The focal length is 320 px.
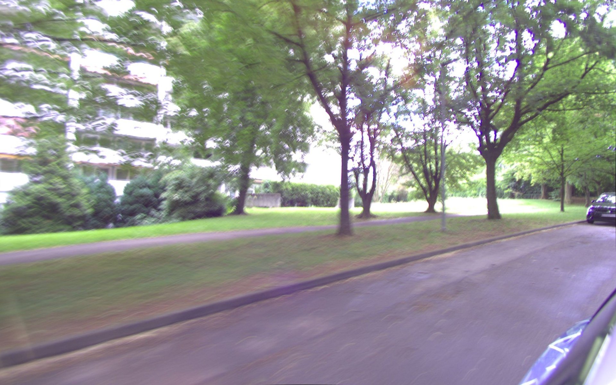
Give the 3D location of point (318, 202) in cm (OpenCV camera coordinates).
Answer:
(149, 131, 3228)

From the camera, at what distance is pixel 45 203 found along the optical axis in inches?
626

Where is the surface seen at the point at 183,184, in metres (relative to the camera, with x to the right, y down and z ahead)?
(-7.69, -0.24, 20.34)

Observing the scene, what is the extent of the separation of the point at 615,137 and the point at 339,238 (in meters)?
18.9

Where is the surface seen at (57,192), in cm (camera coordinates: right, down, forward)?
(-1270, 20, 1641)

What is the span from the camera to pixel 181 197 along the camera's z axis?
20107 mm

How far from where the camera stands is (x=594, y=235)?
33.9 feet

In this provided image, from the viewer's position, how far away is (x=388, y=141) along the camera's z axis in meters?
28.7

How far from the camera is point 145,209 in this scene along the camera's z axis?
20.9 meters

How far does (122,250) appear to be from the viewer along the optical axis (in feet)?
28.5

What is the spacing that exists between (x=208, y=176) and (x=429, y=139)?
16.8 metres

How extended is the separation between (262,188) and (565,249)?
1038 inches

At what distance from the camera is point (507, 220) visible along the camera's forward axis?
46.3 ft

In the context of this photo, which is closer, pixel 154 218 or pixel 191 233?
pixel 191 233

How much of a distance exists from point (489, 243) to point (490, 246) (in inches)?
22.8

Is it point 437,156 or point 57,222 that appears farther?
point 437,156

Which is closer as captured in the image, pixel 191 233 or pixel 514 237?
pixel 514 237

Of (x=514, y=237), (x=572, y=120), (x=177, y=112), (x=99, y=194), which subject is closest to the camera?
(x=177, y=112)

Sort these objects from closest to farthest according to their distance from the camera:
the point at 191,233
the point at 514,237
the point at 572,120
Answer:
the point at 514,237 < the point at 191,233 < the point at 572,120

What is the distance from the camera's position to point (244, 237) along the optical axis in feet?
36.8

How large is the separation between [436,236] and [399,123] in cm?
1916

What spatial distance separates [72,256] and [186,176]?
13.9 metres

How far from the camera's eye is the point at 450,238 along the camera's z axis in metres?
9.25
